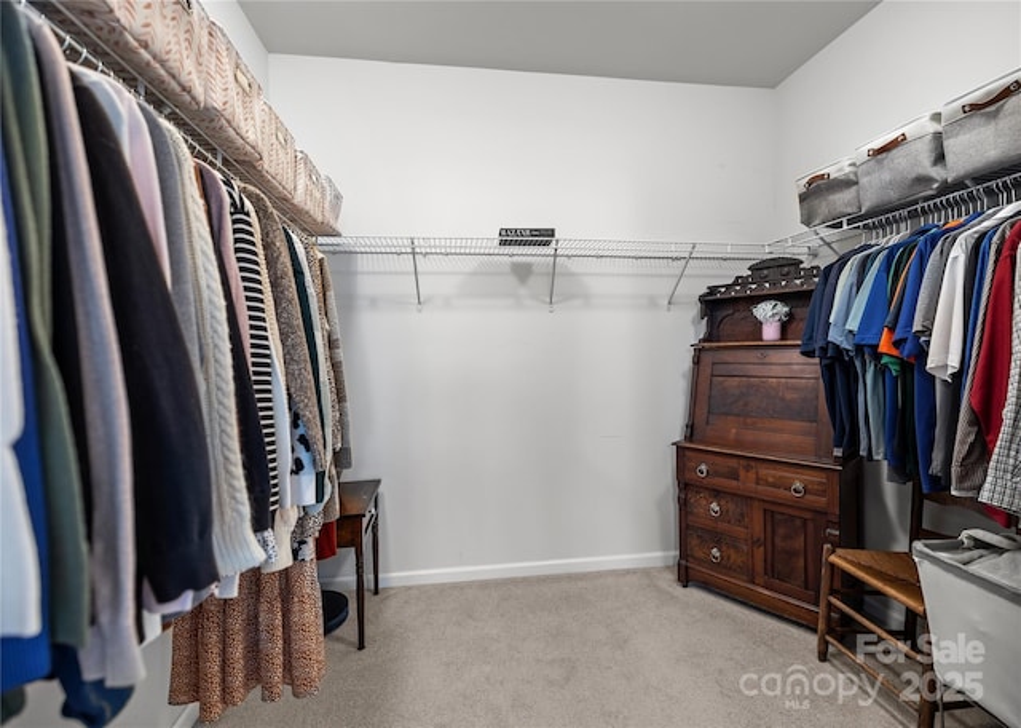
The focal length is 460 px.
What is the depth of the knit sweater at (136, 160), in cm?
62.6
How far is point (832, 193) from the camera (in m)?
1.864
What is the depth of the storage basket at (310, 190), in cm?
166.7
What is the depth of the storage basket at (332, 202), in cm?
191.9
